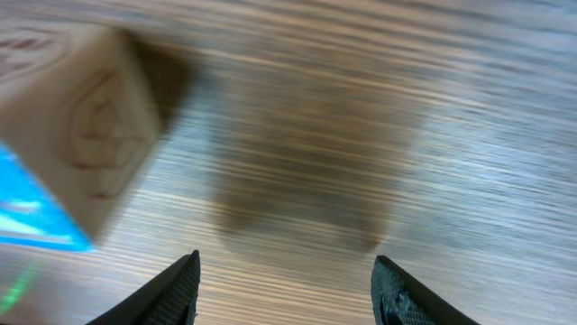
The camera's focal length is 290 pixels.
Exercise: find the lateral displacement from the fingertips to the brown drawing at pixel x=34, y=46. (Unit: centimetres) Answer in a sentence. The lateral move that lines the hand up with the brown drawing at pixel x=34, y=46 is 4.1 centimetres to the left.
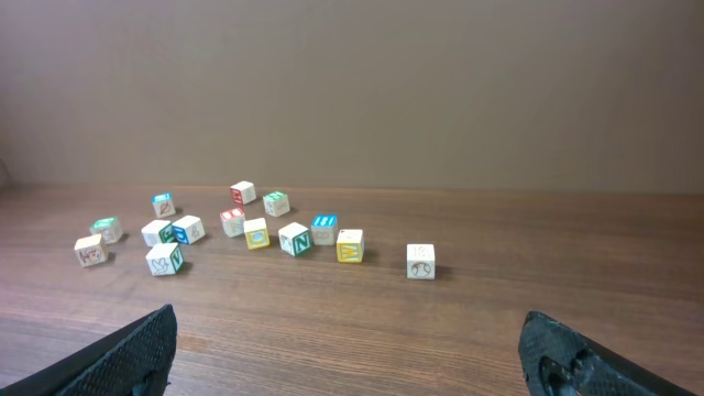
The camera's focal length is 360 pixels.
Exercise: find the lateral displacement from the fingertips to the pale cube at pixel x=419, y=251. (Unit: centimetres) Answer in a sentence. The lateral move that lines the hand up with the pale cube at pixel x=419, y=251 is 7.8 centimetres to the right.
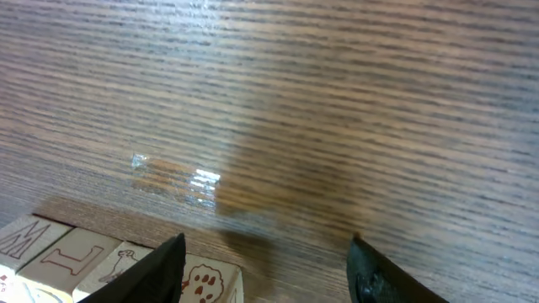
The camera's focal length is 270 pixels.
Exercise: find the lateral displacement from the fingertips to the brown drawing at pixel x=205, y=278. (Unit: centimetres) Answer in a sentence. The lateral move that lines the hand up with the brown drawing at pixel x=205, y=278 is 2.5 centimetres to the left.
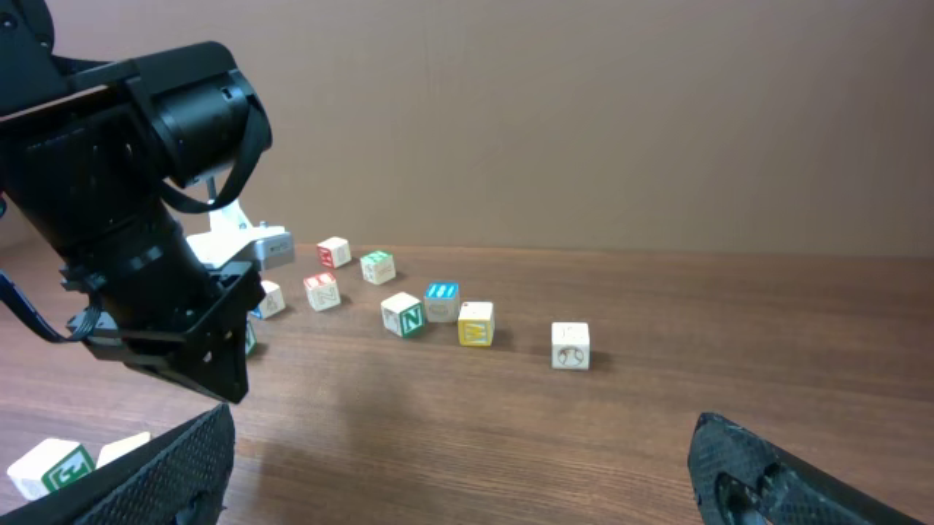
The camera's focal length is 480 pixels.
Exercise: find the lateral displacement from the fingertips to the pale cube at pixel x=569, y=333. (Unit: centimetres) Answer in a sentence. The lateral move that lines the hand up with the pale cube at pixel x=569, y=333 is 8.8 centimetres to the right.
